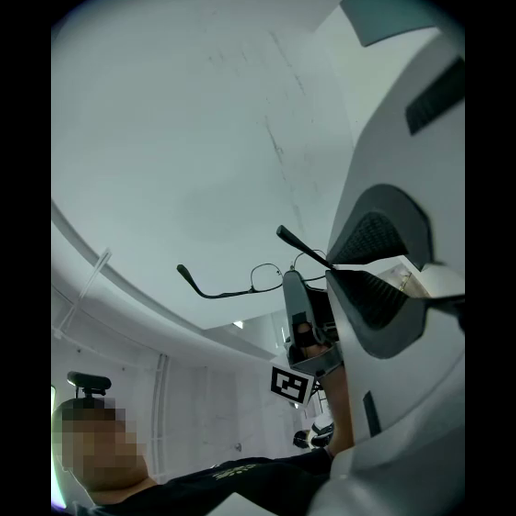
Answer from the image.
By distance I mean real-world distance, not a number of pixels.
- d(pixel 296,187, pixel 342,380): 56.3cm
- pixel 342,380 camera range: 12.3cm
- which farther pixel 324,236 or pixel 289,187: pixel 324,236
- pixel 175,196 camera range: 45.6cm
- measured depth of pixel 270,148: 39.7cm
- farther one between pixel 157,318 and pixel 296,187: pixel 157,318
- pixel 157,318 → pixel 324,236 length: 129.0cm
